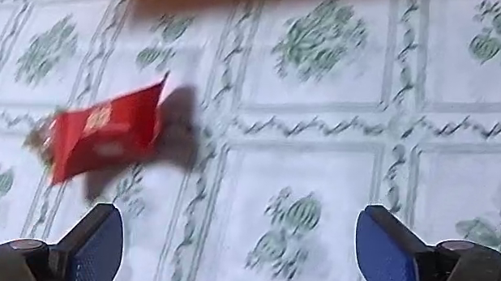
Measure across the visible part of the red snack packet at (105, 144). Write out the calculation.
True size ≈ 3.0 cm
Opposite edges: (93, 106), (112, 165)
Apparent size = √((112 − 93)² + (165 − 106)²) = 62 px
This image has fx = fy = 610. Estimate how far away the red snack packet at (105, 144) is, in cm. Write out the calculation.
Depth = focal length × true size / apparent size = 610 × 3.0 / 62 = 29.5 cm
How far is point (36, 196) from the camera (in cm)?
30.6
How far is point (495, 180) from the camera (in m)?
0.226
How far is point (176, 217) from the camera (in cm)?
26.9
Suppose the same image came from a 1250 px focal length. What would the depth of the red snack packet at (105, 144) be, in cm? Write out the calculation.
Depth = focal length × true size / apparent size = 1250 × 3.0 / 62 = 60.5 cm
